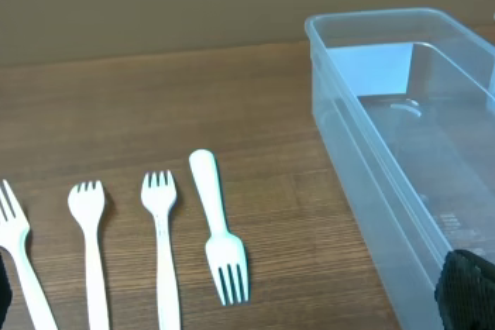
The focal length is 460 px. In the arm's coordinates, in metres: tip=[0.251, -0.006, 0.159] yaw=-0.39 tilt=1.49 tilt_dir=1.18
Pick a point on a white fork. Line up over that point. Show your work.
White fork: pixel (7, 222)
Spot straight below the gripper: below the picture
Gap right in the picture ≈ -0.180 m
Gap up in the picture ≈ 0.198 m
Picture right, in the arm's axes = (cos(yaw), sin(yaw)) = (cos(-0.39), sin(-0.39)) = (0.925, -0.380)
Picture up, in the arm's axes = (-sin(yaw), cos(yaw)) = (0.380, 0.925)
Move = gap right * picture right + gap up * picture up = -0.180 * (0.925, -0.380) + 0.198 * (0.380, 0.925) = (-0.091, 0.252) m
Target = tip + move = (0.251, -0.006) + (-0.091, 0.252) = (0.160, 0.246) m
Length of the move = sqrt((-0.091)^2 + 0.252^2) = 0.268 m
Lined up before moving (within 0.02 m)? 0.268 >= 0.02, so no
